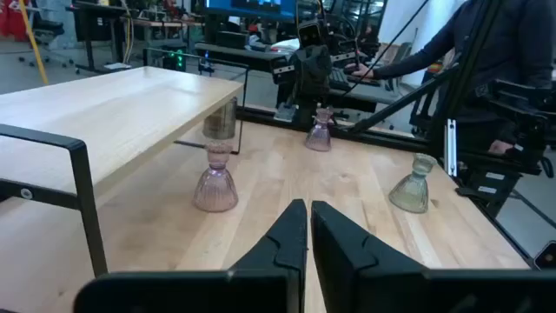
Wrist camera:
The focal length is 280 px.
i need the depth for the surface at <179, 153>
Around 21.7in

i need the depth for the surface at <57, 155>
Around 8.0in

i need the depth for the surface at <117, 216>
Around 14.4in

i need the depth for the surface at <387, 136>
Around 31.3in

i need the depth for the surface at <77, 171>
Around 6.3in

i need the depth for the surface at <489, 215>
Around 20.2in

